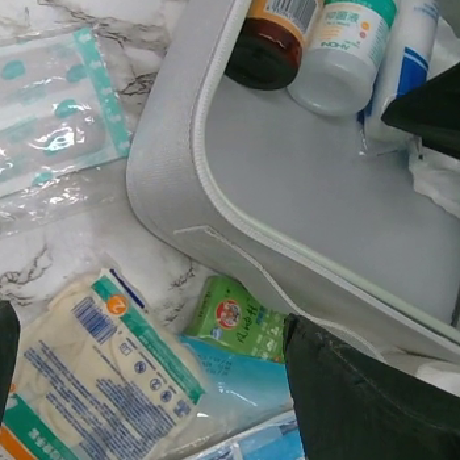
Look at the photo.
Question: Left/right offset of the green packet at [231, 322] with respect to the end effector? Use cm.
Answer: 4.1 cm to the right

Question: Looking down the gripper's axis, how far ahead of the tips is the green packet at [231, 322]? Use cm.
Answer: 6.7 cm

